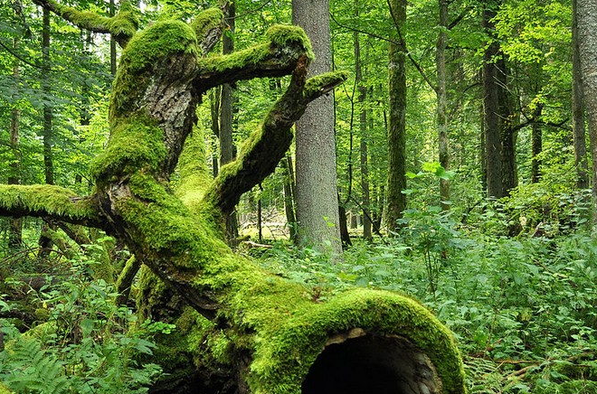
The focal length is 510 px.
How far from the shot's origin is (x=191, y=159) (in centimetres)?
649

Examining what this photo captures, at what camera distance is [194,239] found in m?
3.44

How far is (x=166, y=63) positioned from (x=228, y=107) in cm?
830

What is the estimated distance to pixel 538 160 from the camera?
1929 centimetres

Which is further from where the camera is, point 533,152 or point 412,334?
point 533,152

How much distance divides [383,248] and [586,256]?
7.11 ft

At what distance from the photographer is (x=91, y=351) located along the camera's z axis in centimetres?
367

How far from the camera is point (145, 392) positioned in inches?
123

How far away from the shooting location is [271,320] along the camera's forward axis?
110 inches

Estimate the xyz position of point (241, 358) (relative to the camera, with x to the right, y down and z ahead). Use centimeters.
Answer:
(-32, 92, 283)

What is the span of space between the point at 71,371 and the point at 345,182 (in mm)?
21148

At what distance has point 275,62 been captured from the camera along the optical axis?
4237 mm

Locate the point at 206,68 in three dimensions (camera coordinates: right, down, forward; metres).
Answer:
(-0.81, -1.11, 4.44)

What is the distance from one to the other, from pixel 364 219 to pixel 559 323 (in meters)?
15.6

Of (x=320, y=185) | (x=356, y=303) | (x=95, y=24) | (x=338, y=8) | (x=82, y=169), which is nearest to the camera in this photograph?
(x=356, y=303)

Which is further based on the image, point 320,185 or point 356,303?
point 320,185

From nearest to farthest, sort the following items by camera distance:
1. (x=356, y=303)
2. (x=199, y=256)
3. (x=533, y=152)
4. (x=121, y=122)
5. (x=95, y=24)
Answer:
(x=356, y=303) → (x=199, y=256) → (x=121, y=122) → (x=95, y=24) → (x=533, y=152)

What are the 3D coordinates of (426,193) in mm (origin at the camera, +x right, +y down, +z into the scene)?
(3662, -64, 15301)

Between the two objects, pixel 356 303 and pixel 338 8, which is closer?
pixel 356 303

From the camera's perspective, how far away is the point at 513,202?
926cm

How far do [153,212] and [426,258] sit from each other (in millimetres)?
3076

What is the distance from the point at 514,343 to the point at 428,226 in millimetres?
1352

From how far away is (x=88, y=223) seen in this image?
153 inches
